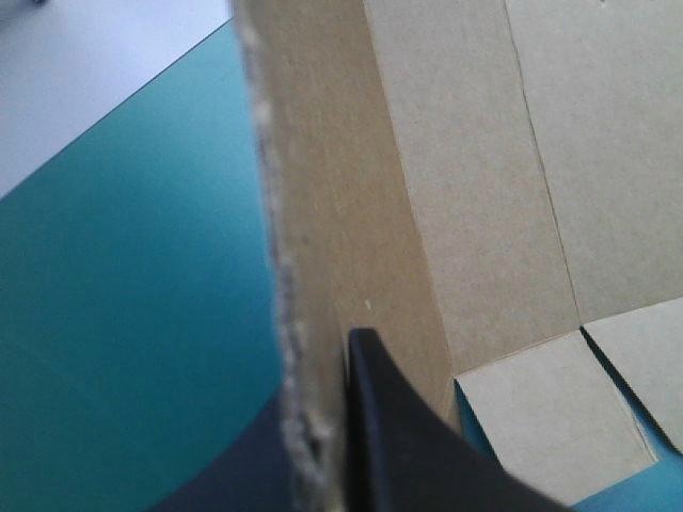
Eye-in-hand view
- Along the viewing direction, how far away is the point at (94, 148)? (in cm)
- Approximately 50.5 cm.
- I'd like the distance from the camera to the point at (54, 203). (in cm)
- Approximately 49.2 cm.
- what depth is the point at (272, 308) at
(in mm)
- Approximately 421 mm.
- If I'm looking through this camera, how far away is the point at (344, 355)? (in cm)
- Approximately 11.2 cm.
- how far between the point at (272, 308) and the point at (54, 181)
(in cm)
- Approximately 25.2 cm.
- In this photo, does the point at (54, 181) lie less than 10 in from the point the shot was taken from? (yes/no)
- No.
